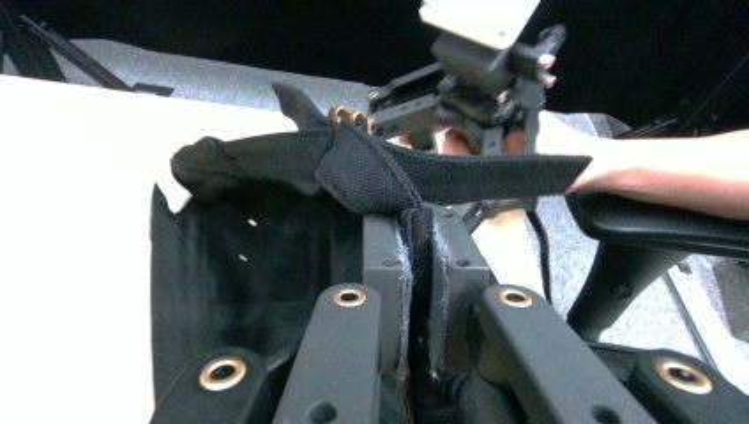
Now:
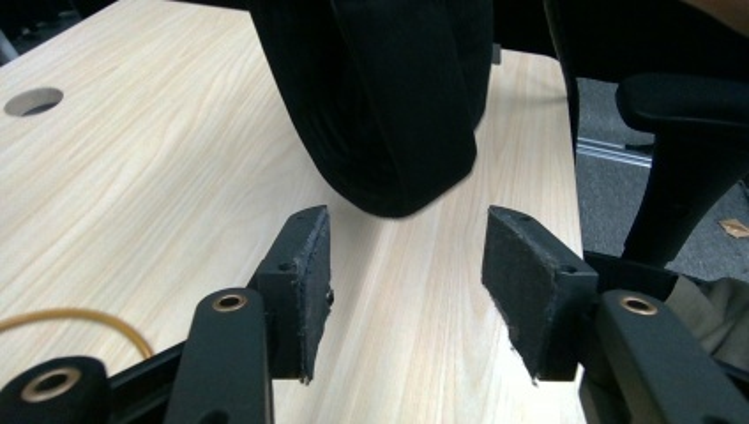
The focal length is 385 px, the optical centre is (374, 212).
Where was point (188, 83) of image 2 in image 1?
[5, 233]
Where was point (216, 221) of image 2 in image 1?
out of view
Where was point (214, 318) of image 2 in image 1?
on the gripper
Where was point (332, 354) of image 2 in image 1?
out of view
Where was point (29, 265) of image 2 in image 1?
out of view
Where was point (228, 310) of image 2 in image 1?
on the gripper
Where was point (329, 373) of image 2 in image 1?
out of view
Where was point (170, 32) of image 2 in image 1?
out of view
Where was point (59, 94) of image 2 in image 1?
out of view
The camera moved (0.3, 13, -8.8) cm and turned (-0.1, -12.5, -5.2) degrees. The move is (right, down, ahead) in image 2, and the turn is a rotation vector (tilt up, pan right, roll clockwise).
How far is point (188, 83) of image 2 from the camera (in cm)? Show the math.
In image 1: (5, 233)
Lens distortion: small
With the camera's turn undone = (5, 233) rotated by (0.1, 12.5, 5.2) degrees = (140, 204)
Shift in y = 204 - 83 = 121 px
Pixels from centre = 204 - 212 = -8 px
Depth = (focal length * move down - pixels from centre * move ahead) / shift = (385 * 13 - (-8) * (-8.8)) / 121 = (5005 - 70.4) / 121 = 4934.6 / 121 = 40.8 cm
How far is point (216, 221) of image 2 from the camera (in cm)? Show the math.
In image 1: out of view, so can't triangulate
Estimated depth: about 28.7 cm
